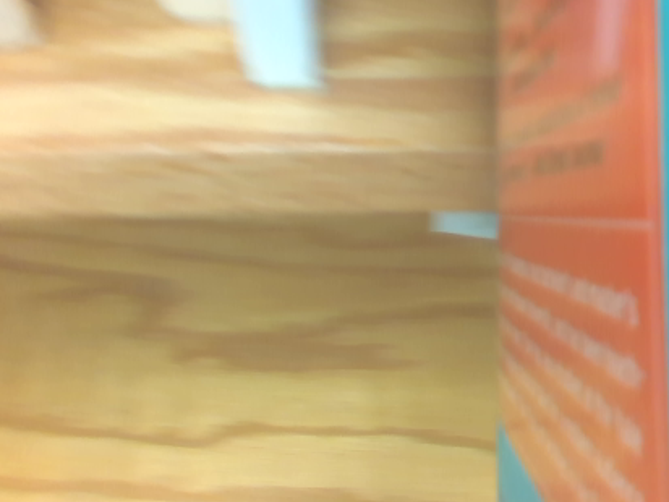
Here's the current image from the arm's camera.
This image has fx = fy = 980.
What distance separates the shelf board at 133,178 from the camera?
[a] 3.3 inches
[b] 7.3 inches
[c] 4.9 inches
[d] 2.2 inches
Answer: [b]
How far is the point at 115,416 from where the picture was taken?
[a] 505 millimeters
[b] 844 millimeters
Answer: [a]
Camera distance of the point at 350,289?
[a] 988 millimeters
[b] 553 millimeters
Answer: [b]
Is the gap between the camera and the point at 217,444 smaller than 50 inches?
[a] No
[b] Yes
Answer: [b]
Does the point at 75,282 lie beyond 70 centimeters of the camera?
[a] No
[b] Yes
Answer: [a]
